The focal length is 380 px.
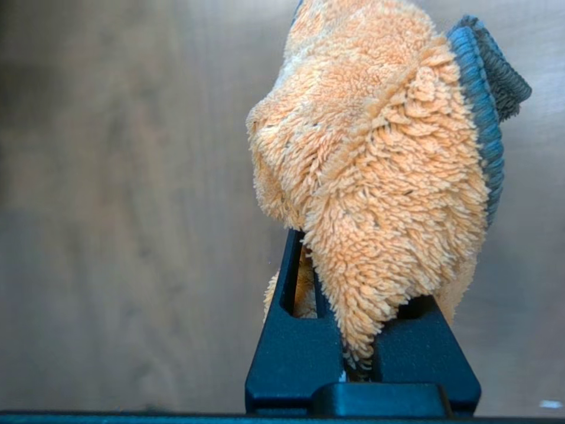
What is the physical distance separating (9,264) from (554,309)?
561mm

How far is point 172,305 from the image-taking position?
40.2 centimetres

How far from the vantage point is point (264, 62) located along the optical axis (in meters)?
0.285

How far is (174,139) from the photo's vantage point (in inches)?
13.18

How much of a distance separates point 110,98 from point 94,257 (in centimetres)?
17.3

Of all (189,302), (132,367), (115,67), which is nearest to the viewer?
(115,67)

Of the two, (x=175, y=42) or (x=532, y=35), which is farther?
(x=175, y=42)

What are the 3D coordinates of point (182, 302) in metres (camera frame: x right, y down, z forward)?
(-0.102, 0.094, 0.396)

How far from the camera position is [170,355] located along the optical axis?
0.429m

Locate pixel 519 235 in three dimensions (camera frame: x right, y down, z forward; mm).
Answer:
(171, 17, 258)

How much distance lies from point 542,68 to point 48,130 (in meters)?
0.417

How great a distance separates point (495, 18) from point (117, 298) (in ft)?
1.409

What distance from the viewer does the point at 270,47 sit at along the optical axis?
0.279 meters

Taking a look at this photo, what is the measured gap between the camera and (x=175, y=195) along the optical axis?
1.162ft

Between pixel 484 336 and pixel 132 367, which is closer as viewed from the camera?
pixel 484 336

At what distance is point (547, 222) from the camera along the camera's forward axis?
0.248 metres

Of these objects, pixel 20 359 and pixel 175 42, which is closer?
pixel 175 42

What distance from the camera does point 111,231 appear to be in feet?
1.296

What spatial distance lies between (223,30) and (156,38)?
6.0 centimetres

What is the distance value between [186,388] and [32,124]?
0.323 metres

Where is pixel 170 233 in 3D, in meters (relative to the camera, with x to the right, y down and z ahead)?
(-0.107, 0.021, 0.371)

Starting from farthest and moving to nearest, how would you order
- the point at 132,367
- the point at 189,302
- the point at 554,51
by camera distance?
the point at 132,367 → the point at 189,302 → the point at 554,51

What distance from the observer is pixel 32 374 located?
0.521 meters
